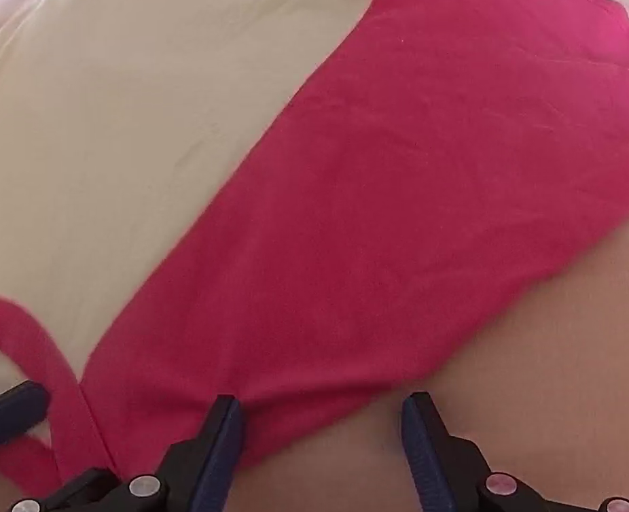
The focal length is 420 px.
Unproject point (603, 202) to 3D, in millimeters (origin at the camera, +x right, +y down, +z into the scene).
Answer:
(102, -21, 123)

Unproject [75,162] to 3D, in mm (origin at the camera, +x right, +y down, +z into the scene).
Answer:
(-124, -51, 188)

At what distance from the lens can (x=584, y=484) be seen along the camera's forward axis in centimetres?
8.5

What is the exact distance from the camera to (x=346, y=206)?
0.452ft

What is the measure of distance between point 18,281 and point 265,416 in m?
0.137

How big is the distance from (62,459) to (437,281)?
139 millimetres

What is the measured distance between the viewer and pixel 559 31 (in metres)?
0.171

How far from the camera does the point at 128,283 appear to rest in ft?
0.469

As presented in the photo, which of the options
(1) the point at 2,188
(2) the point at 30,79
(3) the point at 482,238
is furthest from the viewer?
(2) the point at 30,79

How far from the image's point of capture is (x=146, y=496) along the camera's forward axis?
66mm

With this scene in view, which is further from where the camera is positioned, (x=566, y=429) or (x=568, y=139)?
(x=568, y=139)

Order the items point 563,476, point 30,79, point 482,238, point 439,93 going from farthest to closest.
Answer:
point 30,79 → point 439,93 → point 482,238 → point 563,476

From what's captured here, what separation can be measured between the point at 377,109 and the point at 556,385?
0.386ft

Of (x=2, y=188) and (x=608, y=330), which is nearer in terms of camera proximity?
(x=608, y=330)

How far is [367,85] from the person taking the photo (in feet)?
0.540

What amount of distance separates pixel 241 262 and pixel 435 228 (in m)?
0.063

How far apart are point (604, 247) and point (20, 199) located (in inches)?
10.61

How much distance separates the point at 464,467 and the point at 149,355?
0.327 ft

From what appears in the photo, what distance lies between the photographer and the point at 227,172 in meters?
0.158

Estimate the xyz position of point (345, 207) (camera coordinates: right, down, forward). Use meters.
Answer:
(0.010, -0.016, 0.138)

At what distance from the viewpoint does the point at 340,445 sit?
106 millimetres

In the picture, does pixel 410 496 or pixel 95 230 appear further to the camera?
pixel 95 230

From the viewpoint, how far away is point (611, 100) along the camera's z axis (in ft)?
0.474
